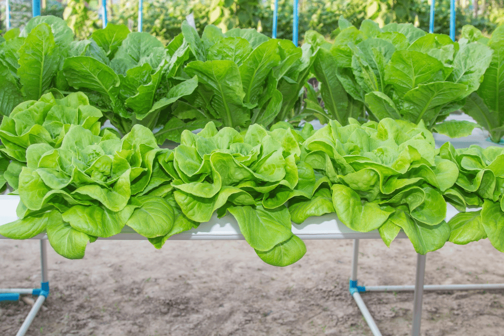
The pvc pipe at pixel (x=355, y=259) sits 11.8 ft from the camera.
